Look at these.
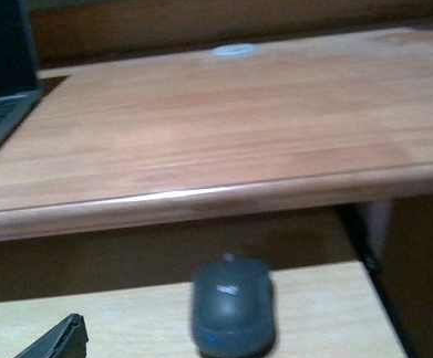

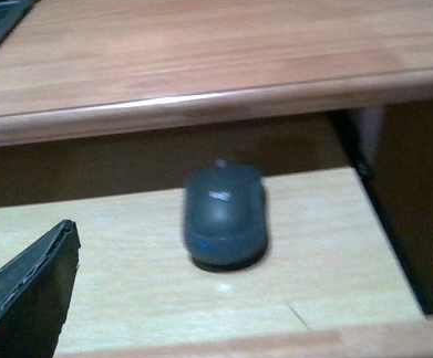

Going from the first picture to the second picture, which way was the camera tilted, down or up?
down
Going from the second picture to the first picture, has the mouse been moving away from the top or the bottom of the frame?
the top
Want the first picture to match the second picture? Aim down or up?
down
